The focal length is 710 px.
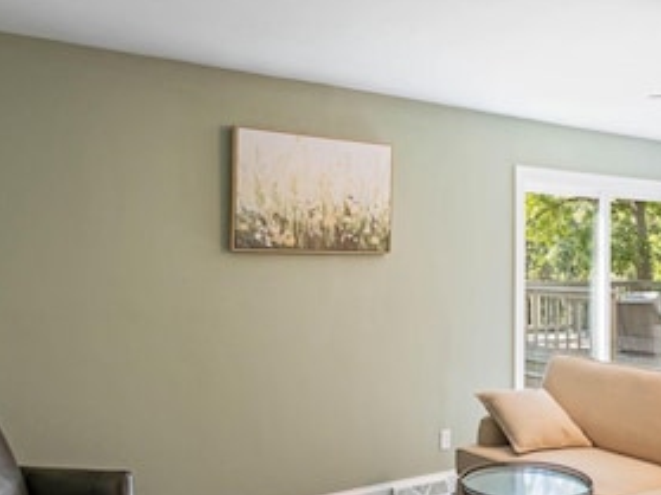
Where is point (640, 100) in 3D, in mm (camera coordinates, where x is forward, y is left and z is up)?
(3980, -1820, 857)

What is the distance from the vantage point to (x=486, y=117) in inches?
174

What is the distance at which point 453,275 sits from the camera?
428 cm

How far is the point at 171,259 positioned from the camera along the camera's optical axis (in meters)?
3.48

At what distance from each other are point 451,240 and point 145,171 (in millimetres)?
1825

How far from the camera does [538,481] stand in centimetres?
275

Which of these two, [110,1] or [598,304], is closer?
[110,1]

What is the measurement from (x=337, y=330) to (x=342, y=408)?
43 centimetres

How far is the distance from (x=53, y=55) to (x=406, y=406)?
2.55m

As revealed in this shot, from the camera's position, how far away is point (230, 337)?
11.9 feet

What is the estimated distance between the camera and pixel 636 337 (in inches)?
206

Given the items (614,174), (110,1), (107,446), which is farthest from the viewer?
(614,174)

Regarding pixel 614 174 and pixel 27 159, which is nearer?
pixel 27 159

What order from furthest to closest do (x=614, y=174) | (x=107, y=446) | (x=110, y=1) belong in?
(x=614, y=174) → (x=107, y=446) → (x=110, y=1)

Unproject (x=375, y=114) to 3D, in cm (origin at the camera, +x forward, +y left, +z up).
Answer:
(403, -27, 75)

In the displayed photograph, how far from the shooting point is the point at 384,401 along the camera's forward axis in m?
4.02

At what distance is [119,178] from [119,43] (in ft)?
1.96

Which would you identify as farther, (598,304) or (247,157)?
(598,304)

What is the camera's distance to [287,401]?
12.3 feet

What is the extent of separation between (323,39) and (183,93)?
802 mm

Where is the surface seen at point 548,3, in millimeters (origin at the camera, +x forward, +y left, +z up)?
(2604, -825, 915)

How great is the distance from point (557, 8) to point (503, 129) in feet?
6.14

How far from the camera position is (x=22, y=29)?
3156 mm
